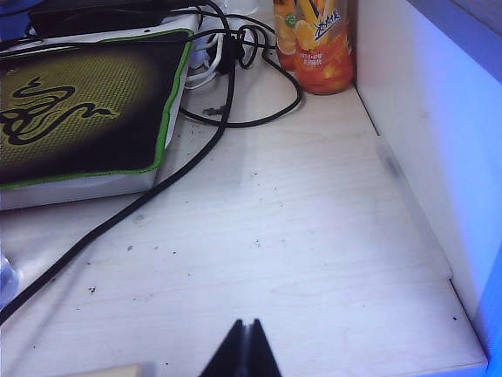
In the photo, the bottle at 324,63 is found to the right of the gripper.
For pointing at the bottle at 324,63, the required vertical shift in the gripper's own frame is down.
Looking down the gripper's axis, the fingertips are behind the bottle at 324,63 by 357 millimetres.
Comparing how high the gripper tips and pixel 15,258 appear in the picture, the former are lower.
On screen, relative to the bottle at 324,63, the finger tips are lower.
